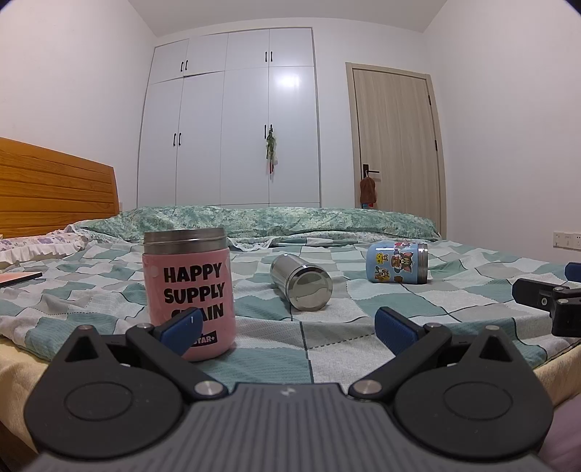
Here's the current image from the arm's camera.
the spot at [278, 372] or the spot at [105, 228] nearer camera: The spot at [278, 372].
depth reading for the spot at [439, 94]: 6.8 ft.
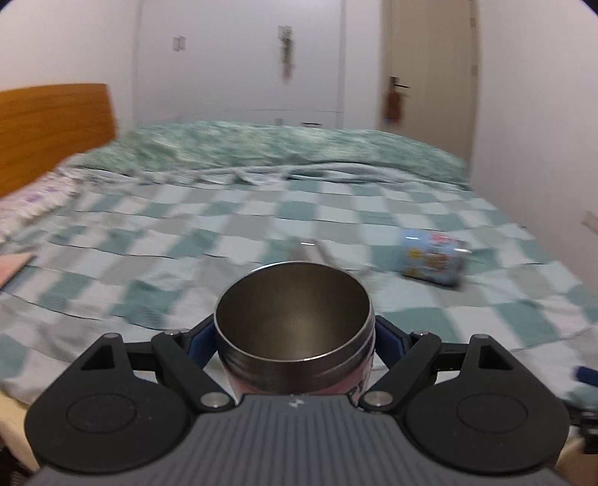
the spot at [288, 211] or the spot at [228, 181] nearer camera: The spot at [288, 211].
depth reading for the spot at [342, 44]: 5.4 ft.
